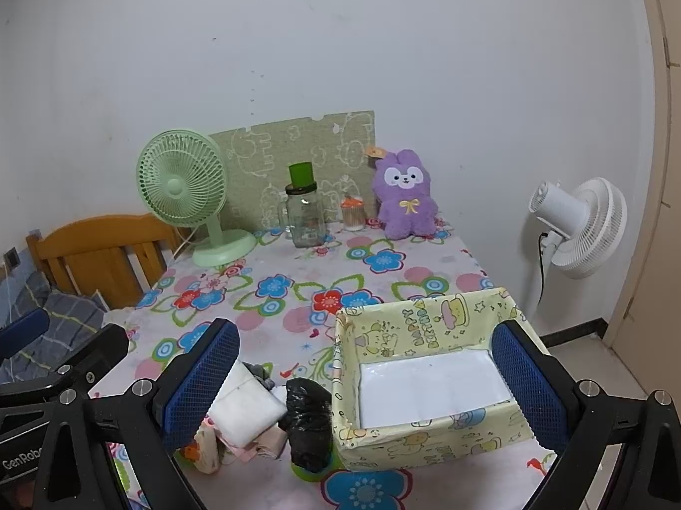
Would a person facing the camera need to reach to their left to get the green desk fan?
=> no
Which way, left or right in the camera's view, would the green desk fan move if kicked on the side turned away from the purple plush animal?
=> right
